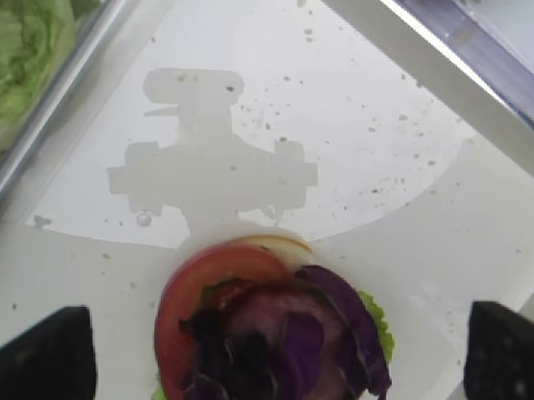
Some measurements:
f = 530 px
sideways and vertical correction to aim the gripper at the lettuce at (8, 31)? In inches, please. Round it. left 4 in / up 2 in
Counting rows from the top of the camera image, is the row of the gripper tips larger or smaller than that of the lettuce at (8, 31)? larger
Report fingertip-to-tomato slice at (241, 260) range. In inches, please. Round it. about 4 in
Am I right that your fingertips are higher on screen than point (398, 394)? yes
